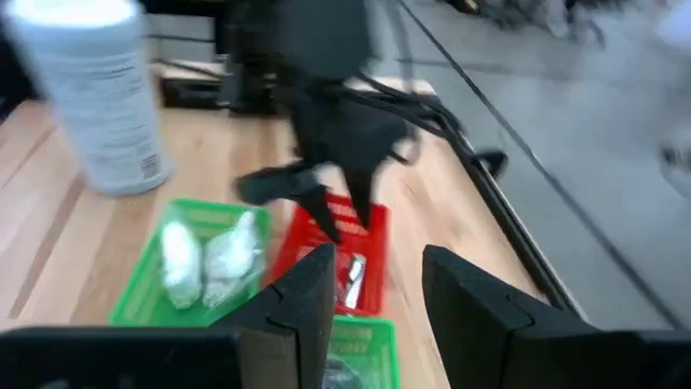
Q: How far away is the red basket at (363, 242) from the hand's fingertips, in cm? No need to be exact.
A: 36 centimetres
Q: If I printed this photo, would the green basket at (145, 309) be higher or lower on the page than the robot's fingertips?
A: lower
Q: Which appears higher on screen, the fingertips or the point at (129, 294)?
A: the fingertips
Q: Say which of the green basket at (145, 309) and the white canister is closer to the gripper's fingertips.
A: the green basket
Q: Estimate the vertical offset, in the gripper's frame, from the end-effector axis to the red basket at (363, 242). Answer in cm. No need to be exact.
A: down 16 centimetres
